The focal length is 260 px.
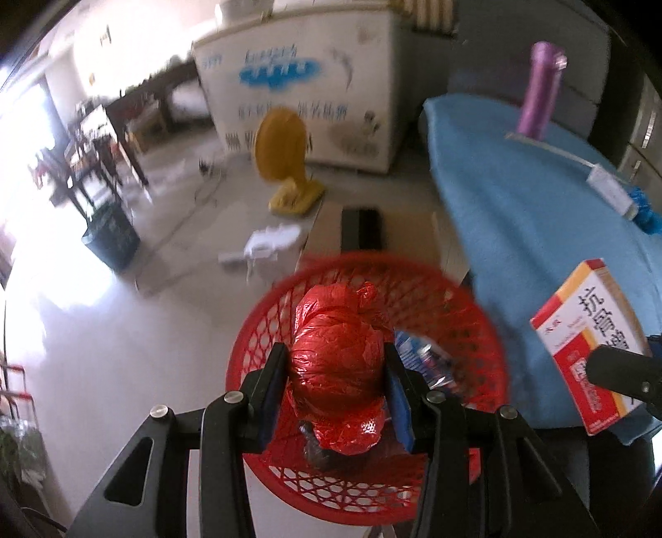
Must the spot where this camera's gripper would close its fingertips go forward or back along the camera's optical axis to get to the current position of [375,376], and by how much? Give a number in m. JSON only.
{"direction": "back", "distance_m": 0.032}

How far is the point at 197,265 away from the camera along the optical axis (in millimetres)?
978

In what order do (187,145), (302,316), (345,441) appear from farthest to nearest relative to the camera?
(187,145)
(302,316)
(345,441)

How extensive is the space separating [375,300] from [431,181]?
4.092 ft

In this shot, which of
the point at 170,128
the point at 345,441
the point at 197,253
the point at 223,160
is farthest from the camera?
the point at 170,128

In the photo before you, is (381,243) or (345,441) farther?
(381,243)

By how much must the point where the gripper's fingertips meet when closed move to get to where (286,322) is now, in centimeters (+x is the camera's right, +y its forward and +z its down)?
(-4.3, 11.4, 0.4)

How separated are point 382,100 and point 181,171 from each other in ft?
4.78

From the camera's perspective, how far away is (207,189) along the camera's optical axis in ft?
4.22

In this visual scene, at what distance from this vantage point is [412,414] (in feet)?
0.23

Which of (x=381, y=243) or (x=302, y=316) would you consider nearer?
(x=302, y=316)

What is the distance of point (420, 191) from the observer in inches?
43.53

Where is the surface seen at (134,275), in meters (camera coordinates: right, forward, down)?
(-0.985, 1.000, -0.040)

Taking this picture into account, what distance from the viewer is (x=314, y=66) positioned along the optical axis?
0.77m

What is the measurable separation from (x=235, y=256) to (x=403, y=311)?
82.2 centimetres

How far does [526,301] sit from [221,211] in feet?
4.15

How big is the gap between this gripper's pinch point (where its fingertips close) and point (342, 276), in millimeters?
126

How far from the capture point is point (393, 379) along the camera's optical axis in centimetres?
8.9

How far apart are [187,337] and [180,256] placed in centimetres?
41.8

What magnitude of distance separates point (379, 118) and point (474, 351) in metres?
1.01

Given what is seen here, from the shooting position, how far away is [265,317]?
0.23 m

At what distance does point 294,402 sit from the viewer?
0.328ft

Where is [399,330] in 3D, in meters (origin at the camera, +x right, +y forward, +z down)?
(0.075, 0.265, 0.051)

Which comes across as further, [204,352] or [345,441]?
[204,352]

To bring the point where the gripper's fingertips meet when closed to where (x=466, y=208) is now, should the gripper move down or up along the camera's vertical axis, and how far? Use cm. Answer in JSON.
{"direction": "up", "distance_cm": 10.8}

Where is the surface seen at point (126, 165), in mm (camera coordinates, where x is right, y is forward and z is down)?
(-2122, 1783, -1223)

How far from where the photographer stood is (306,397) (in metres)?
0.09
